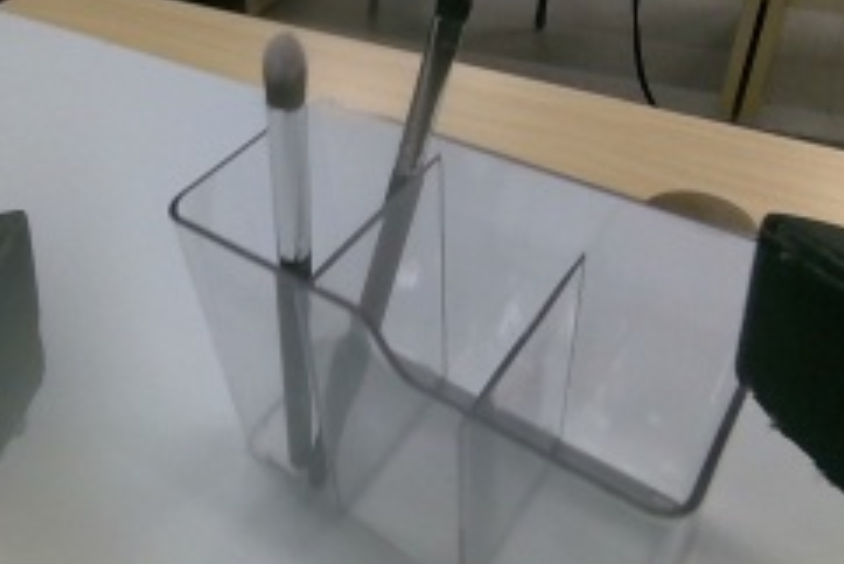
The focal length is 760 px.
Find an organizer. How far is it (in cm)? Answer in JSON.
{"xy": [457, 352], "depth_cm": 24.1}
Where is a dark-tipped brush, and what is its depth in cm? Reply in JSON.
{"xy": [418, 148], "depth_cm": 19.4}
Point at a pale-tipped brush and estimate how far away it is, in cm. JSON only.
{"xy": [285, 246], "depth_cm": 16.6}
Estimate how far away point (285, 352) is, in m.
0.18
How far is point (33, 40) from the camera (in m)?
0.50
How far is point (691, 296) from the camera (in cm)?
17.0
